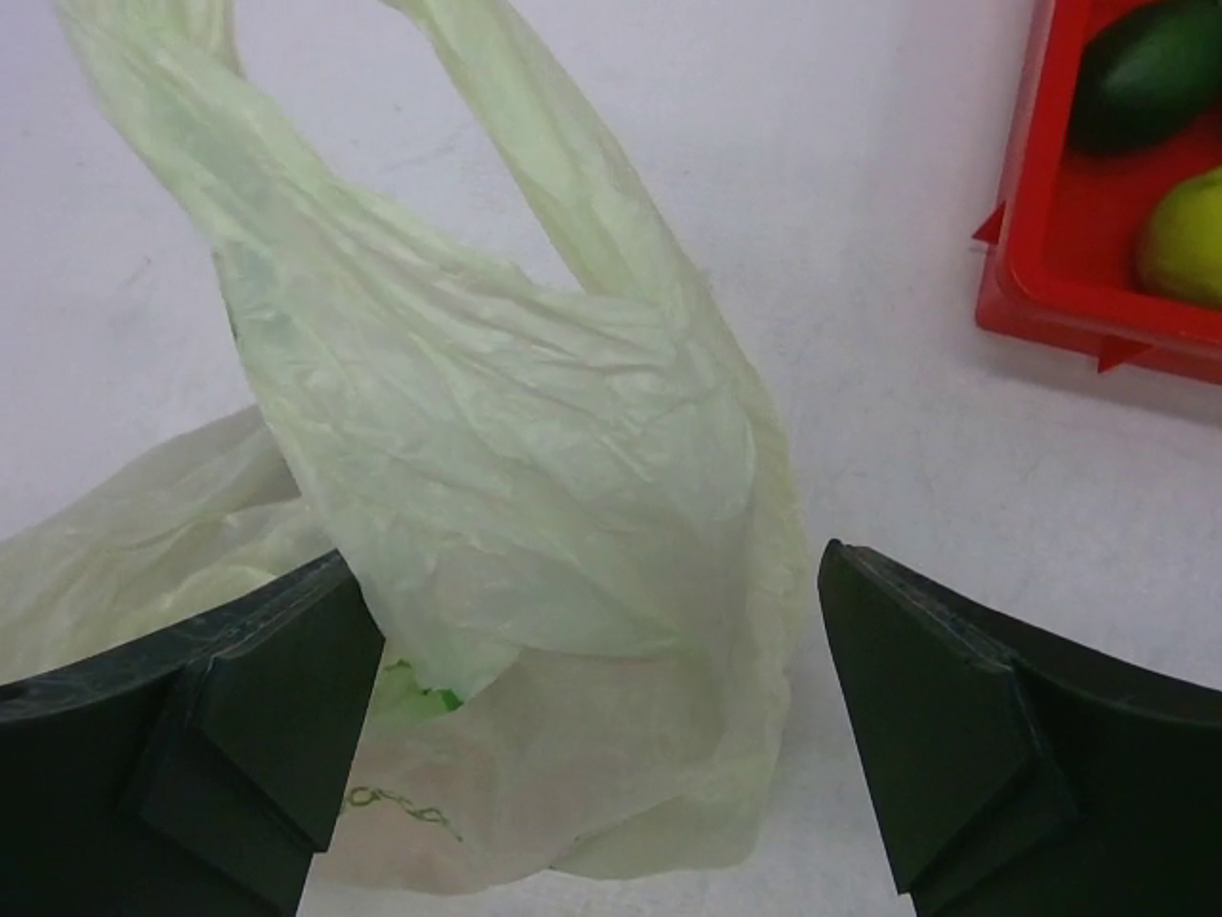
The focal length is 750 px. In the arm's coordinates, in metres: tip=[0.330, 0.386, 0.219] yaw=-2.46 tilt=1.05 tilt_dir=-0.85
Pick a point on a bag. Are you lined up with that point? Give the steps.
Bag: pixel (516, 440)
Spot straight below the gripper: (592, 550)
Error right in the picture ≈ -0.012 m
Error up in the picture ≈ 0.017 m
Picture right, in the arm's axes = (cos(yaw), sin(yaw)) = (cos(-2.46), sin(-2.46)) = (-0.777, -0.630)
Picture up, in the arm's axes = (-sin(yaw), cos(yaw)) = (0.630, -0.777)
Move = error right · picture right + error up · picture up = -0.012 · (-0.777, -0.630) + 0.017 · (0.630, -0.777) = (0.020, -0.006) m
New position = tip + move = (0.330, 0.386) + (0.020, -0.006) = (0.350, 0.380) m
Distance to move = √(0.020² + (-0.006)²) = 0.021 m
Lined up (within 0.02 m)? 0.021 ≥ 0.02, so no
